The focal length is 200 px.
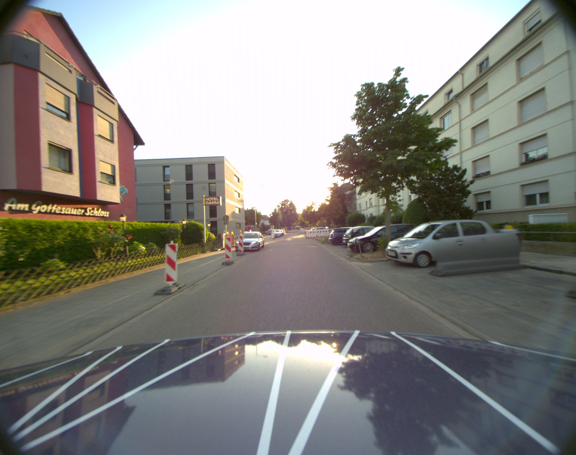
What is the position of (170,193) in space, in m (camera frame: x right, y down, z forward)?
(-17.84, -5.42, 30.48)

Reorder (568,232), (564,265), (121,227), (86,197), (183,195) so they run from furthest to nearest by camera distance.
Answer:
(183,195) → (86,197) → (121,227) → (568,232) → (564,265)

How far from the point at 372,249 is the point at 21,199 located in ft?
57.3

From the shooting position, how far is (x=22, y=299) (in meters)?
4.76

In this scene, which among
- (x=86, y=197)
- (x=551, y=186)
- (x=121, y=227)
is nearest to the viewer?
(x=121, y=227)

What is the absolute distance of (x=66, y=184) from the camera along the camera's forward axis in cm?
1039

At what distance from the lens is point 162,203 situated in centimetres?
3051

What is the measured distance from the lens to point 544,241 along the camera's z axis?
7770 mm

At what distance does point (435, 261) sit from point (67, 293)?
10.6 metres

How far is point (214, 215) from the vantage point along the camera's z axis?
1203 inches

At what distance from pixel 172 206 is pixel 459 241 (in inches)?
1326

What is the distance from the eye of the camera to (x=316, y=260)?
1023 cm

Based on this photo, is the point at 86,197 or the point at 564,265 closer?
the point at 564,265

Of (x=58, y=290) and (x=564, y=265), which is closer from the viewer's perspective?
(x=58, y=290)

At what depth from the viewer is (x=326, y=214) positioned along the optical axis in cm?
2215

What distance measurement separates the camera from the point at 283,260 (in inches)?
411

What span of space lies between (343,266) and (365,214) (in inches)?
1600

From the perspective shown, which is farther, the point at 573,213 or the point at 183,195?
the point at 183,195

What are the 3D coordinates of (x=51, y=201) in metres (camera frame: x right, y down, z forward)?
(-12.72, -1.50, 10.84)

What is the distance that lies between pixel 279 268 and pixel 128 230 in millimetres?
9047

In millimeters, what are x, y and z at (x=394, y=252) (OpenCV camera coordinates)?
(3755, 821, 7232)

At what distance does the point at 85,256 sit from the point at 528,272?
53.0ft

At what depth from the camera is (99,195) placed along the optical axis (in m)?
12.2
